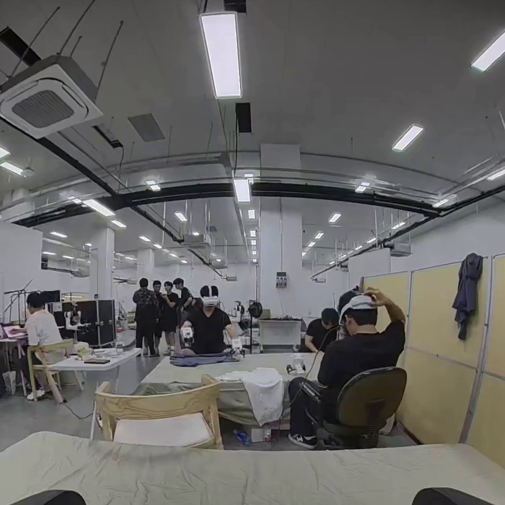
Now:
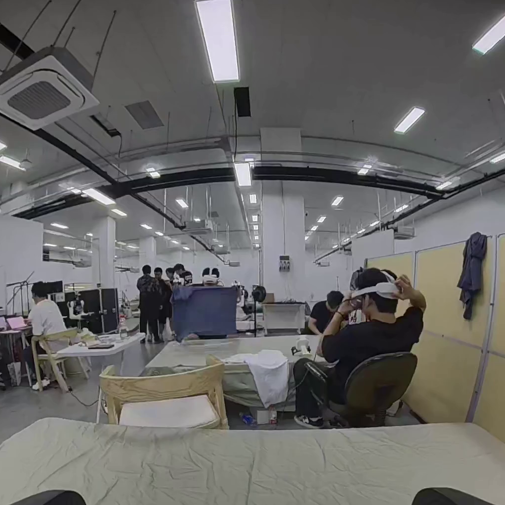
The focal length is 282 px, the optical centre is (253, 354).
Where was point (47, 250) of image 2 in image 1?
[46, 258]
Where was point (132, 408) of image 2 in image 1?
[127, 425]
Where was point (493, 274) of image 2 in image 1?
[488, 295]
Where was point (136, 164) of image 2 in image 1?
[137, 177]
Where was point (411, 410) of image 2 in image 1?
[406, 430]
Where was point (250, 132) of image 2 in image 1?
[250, 148]
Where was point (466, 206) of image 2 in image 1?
[462, 223]
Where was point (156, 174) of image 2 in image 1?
[156, 187]
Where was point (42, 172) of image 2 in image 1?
[44, 180]
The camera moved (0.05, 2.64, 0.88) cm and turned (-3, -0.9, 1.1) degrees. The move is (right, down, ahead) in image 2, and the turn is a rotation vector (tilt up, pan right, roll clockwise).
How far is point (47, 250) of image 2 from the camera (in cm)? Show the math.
Same point in image 1: (46, 258)
Lens distortion: too large to triangulate
Estimated depth ≈ 684.3 cm
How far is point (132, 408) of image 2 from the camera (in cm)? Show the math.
Same point in image 1: (127, 425)
Lens distortion: too large to triangulate
Estimated depth ≈ 131.3 cm
